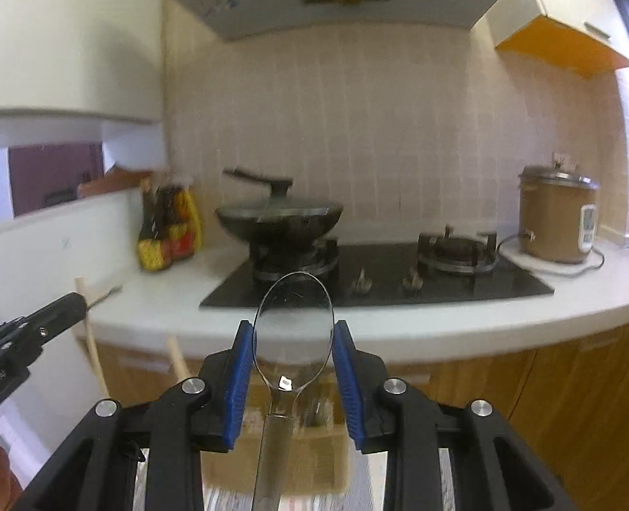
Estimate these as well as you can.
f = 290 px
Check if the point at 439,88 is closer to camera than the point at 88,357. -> no
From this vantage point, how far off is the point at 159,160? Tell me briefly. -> Maybe 938 millimetres.
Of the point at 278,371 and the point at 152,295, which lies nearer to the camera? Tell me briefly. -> The point at 278,371.
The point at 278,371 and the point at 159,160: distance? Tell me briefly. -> Somewhere around 1070 millimetres.
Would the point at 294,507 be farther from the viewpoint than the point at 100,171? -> no
